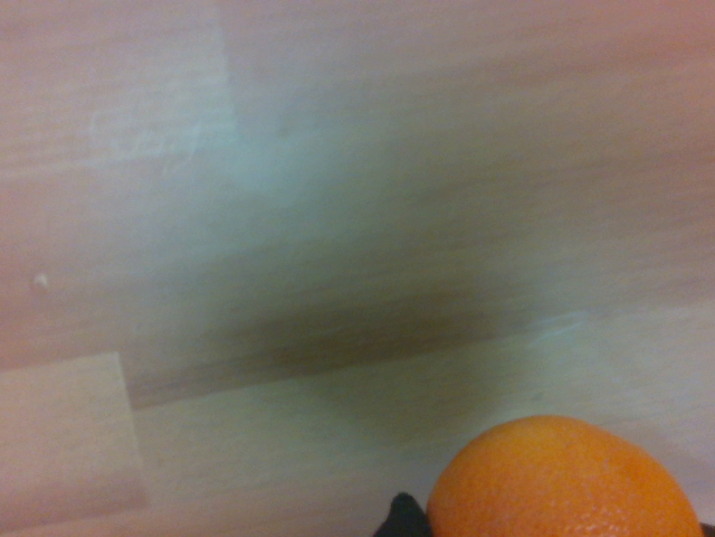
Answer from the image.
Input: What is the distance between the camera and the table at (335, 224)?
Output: 15.2 cm.
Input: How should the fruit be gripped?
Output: Gently, without squeezing hard
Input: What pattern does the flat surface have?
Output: Streaky wood grain
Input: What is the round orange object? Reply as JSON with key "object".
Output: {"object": "orange citrus fruit"}
